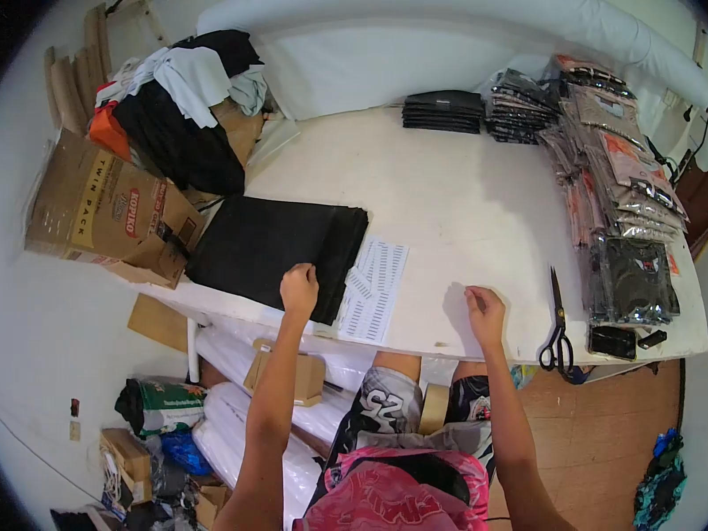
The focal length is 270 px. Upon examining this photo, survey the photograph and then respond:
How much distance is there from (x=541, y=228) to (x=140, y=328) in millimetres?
1782

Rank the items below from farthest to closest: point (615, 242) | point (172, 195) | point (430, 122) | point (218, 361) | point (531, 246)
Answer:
point (218, 361) → point (430, 122) → point (172, 195) → point (531, 246) → point (615, 242)

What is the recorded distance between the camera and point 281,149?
932mm

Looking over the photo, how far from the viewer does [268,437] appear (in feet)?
1.040

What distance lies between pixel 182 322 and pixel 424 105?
167.1 cm

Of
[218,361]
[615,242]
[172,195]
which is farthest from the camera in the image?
[218,361]

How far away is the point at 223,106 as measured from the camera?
26.12 inches

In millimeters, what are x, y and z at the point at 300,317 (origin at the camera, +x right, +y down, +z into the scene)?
(-99, 96, 494)

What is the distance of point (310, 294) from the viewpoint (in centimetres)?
52.1

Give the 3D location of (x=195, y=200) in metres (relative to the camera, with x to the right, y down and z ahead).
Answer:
(-0.551, -0.227, 0.806)

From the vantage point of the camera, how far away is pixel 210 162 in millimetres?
733

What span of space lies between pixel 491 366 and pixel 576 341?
23.0 cm

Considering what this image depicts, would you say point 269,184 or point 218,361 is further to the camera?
point 218,361

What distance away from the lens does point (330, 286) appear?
58.8cm

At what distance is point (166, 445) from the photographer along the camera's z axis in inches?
36.33

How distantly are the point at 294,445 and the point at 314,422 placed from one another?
0.171 m

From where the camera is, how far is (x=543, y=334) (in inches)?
17.90

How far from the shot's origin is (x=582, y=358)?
39.4 cm

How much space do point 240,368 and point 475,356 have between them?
3.895 ft

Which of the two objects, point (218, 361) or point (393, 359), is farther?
point (218, 361)

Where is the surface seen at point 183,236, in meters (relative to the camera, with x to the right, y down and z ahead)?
(-0.536, -0.095, 0.727)

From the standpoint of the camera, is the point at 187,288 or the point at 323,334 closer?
the point at 323,334

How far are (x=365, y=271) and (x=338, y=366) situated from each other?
706 mm
